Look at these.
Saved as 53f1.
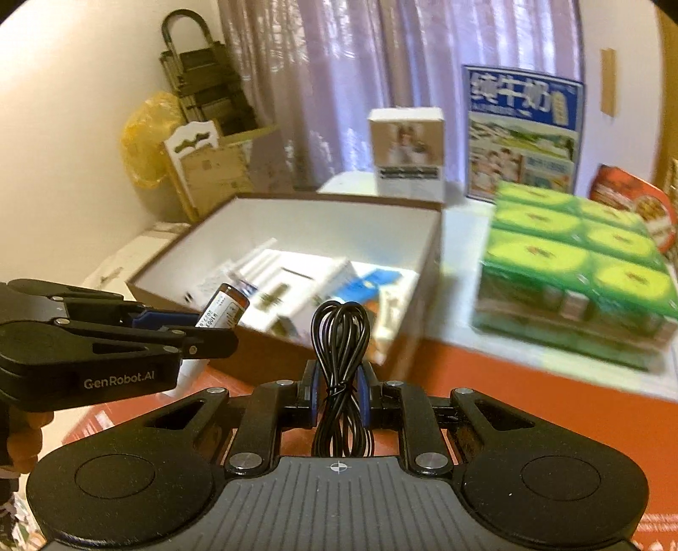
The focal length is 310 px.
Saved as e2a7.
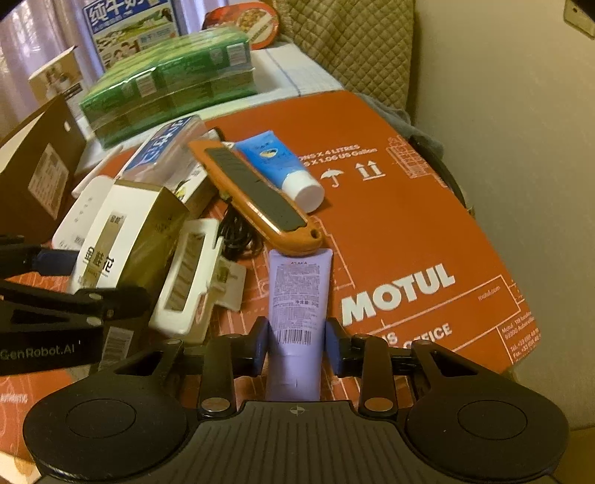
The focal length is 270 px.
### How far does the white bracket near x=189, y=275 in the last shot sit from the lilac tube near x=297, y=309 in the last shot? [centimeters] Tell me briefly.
Somewhere around 7.9 centimetres.

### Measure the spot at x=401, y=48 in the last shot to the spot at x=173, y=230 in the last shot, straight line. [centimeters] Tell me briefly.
About 86.4 centimetres, straight-line.

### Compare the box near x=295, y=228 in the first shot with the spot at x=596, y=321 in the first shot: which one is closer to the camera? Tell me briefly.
Closer: the spot at x=596, y=321 in the first shot

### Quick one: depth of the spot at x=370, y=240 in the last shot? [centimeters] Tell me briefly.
Somewhere near 20.8 centimetres.

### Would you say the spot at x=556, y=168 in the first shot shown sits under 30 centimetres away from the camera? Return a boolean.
false

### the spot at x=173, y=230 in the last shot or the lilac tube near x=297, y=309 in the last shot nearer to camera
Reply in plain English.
Looks like the lilac tube near x=297, y=309 in the last shot.

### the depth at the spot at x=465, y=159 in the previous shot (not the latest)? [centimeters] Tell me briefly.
Estimated at 55.3 centimetres.

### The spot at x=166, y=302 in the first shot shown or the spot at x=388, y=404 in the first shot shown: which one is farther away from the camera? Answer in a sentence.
The spot at x=166, y=302 in the first shot shown, it's more distant.

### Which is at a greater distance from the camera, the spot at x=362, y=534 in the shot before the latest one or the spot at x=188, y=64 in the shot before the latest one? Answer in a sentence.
The spot at x=188, y=64 in the shot before the latest one is further.

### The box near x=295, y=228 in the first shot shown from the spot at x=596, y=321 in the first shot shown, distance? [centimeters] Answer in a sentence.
My estimate is 43.6 centimetres.

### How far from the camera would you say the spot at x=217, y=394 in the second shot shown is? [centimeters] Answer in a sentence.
It's about 6.1 centimetres away.

